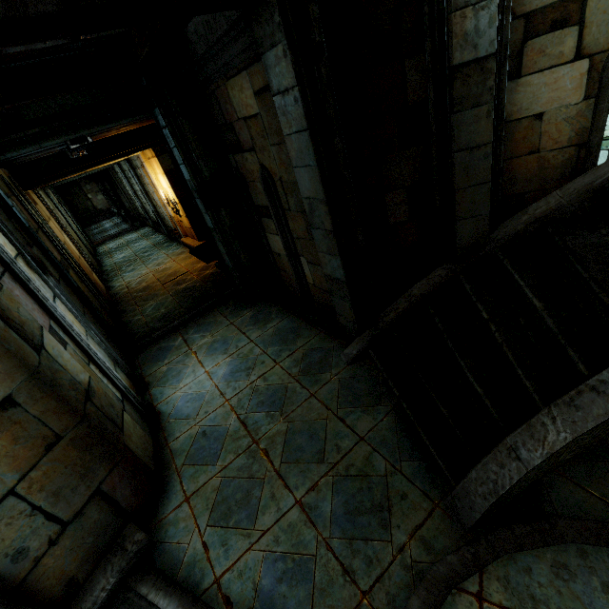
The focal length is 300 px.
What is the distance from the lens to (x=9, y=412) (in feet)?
7.81

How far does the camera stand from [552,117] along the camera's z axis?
3.08 metres

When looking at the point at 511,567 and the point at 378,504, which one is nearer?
the point at 511,567

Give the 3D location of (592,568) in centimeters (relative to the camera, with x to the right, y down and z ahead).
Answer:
(205, 188, 217)

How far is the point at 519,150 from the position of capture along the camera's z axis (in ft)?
10.9

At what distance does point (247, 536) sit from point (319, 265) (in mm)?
3450

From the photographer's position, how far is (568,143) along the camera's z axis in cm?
316

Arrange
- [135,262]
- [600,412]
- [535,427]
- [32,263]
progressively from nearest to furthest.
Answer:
1. [600,412]
2. [535,427]
3. [32,263]
4. [135,262]

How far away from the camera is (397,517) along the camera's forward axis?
2.75 m

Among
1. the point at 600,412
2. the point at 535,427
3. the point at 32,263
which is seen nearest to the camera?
the point at 600,412

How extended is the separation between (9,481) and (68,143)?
5.11 metres

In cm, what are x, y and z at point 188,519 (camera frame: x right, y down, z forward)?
(-124, 231, 327)

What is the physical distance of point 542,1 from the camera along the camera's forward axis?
265 centimetres

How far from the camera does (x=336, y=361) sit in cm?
456

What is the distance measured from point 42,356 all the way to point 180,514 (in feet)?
7.13

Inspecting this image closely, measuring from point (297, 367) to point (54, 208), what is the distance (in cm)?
1179

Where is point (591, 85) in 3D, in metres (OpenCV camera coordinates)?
(2.70, -2.07, 2.87)

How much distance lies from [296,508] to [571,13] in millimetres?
5179

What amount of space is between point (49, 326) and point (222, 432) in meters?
2.33

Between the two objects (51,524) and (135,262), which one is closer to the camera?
(51,524)

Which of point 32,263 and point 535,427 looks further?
point 32,263

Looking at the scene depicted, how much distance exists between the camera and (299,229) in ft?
15.2

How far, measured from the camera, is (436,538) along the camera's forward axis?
255 centimetres
